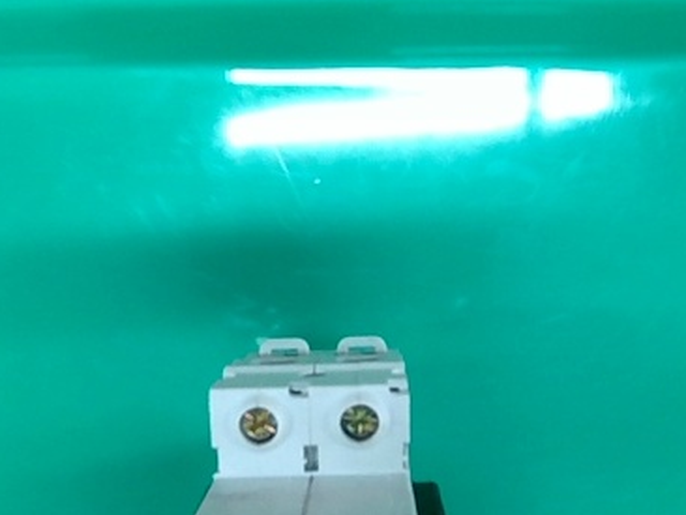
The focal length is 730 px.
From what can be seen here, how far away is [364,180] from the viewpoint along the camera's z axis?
0.209m

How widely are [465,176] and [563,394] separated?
7.1 centimetres

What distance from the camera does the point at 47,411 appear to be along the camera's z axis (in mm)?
219

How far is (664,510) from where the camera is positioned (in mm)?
217

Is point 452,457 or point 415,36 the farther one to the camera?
point 452,457

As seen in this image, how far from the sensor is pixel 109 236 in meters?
0.213

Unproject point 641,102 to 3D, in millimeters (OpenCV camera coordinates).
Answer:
(86, -45, 205)

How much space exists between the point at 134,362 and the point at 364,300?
0.071m

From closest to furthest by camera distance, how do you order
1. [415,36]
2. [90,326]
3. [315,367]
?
[315,367] → [415,36] → [90,326]

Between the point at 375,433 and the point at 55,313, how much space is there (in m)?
0.123

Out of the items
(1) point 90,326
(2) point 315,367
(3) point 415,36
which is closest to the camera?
(2) point 315,367

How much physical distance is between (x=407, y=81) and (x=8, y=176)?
118mm

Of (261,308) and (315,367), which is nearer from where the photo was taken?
(315,367)

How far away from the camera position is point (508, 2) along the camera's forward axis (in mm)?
179

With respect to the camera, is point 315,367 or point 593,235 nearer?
point 315,367

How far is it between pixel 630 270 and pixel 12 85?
18.6 cm

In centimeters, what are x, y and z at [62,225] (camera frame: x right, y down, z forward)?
(-8.1, -0.9, 21.3)

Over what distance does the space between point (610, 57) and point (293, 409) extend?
0.138m

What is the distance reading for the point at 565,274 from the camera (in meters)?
0.210

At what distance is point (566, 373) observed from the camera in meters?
0.214

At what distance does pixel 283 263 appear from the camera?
21.2 cm

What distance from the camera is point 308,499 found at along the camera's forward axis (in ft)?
0.412

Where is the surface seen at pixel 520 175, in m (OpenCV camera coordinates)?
(0.051, -0.024, 0.208)
